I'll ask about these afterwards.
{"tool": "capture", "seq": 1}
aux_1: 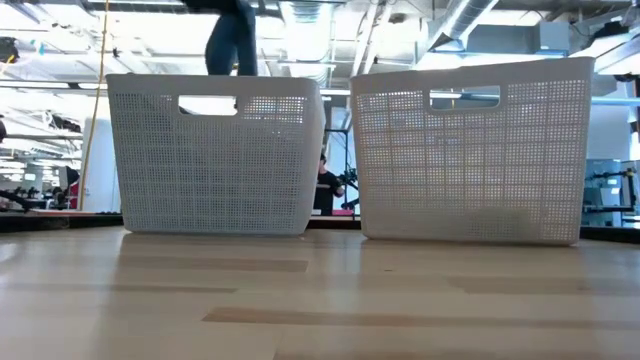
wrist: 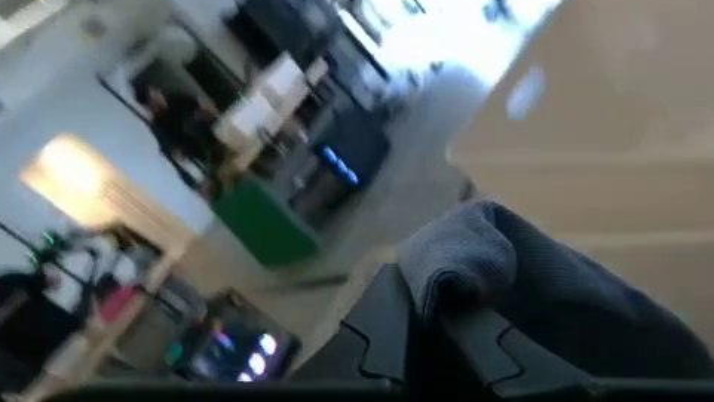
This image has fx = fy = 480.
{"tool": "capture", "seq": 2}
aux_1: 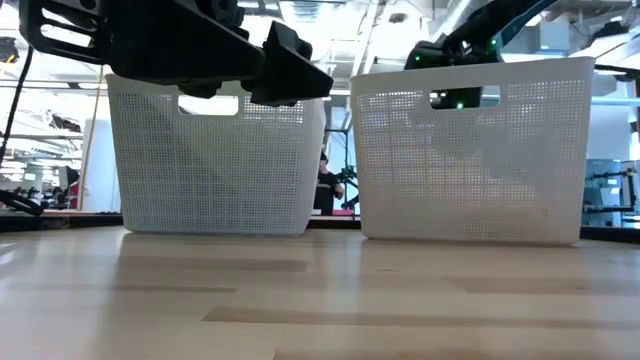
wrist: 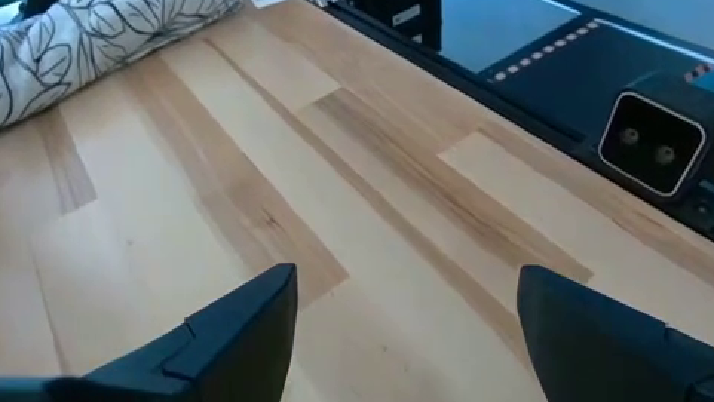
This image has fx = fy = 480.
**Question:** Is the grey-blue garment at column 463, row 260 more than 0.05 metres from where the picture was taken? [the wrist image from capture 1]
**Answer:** yes

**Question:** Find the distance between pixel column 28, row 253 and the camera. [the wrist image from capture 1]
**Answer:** It's 3.30 metres away.

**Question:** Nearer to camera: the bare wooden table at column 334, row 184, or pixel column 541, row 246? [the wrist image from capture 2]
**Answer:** It's pixel column 541, row 246.

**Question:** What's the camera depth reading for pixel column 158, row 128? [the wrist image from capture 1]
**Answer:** I'd say 3.53 metres.

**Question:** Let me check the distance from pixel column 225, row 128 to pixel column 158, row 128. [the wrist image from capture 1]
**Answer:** ~0.63 metres

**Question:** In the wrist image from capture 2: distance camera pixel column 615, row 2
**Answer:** About 1.97 metres.

